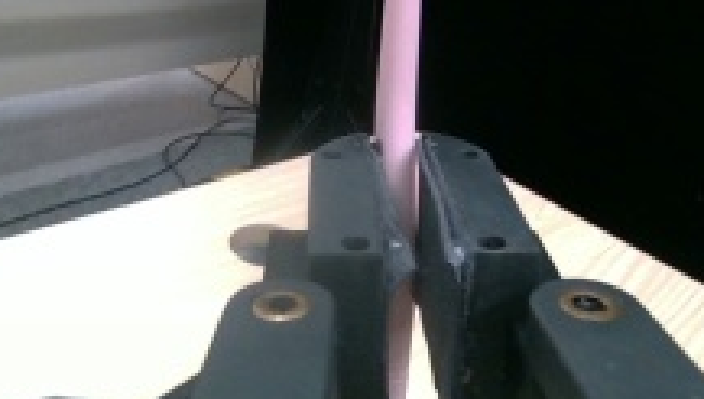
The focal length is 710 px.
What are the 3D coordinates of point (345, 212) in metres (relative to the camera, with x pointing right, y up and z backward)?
(-0.001, -0.001, -0.087)

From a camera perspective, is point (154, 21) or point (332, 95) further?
point (154, 21)

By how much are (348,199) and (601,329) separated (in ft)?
0.113

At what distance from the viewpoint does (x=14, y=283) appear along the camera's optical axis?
1.283 ft

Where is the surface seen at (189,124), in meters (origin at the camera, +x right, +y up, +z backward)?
(-0.480, 0.221, -2.056)

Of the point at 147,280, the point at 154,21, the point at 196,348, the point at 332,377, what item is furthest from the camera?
the point at 154,21

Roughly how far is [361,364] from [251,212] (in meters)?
0.424

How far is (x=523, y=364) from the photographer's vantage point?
7.8 centimetres

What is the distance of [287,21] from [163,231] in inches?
37.63

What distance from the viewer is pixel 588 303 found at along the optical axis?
7.4 centimetres

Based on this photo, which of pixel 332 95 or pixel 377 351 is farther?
pixel 332 95

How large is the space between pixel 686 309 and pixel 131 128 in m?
1.686

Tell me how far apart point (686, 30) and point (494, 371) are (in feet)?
3.696

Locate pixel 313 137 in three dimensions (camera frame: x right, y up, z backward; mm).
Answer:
(-83, 131, -1479)

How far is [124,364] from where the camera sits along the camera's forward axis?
0.357 meters

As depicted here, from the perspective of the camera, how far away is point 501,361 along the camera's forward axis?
0.266ft

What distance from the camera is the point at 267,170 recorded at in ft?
1.816

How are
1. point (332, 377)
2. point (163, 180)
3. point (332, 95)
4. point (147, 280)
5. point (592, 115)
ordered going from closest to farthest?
point (332, 377), point (147, 280), point (592, 115), point (332, 95), point (163, 180)

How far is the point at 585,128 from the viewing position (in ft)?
3.952

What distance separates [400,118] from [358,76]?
4.282 feet

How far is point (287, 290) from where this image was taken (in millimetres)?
73

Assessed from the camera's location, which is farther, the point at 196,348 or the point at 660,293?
the point at 660,293

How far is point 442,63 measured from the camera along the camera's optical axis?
137.6cm
